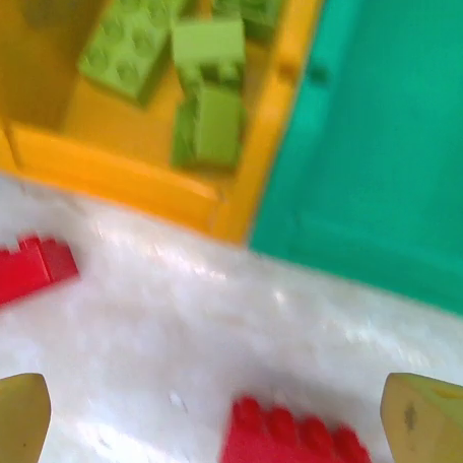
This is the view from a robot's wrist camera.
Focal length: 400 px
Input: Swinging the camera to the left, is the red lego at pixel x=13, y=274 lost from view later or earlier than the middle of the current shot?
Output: later
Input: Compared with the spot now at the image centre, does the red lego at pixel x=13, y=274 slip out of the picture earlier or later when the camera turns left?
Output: later
